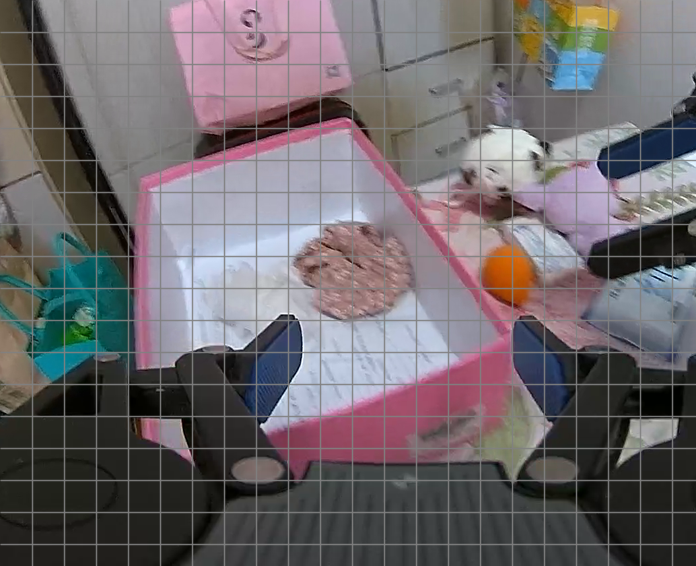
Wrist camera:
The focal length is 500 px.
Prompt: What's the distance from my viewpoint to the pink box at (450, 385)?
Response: The camera is 25.5 cm from the pink box at (450, 385).

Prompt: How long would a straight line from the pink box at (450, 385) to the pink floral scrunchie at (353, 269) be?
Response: 18.3 cm or so.

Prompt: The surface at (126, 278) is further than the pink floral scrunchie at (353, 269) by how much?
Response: I'd say 85.5 cm.

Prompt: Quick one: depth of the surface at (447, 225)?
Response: Approximately 48.5 cm.

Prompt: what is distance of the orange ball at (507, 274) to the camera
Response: Roughly 39.1 cm from the viewpoint.

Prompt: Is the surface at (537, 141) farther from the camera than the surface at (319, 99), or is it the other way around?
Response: That would be the surface at (319, 99).

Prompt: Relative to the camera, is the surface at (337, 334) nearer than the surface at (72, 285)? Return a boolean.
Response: True

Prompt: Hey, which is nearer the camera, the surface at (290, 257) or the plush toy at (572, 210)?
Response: Closer: the plush toy at (572, 210)

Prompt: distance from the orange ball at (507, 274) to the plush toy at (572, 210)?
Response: 8.7 cm

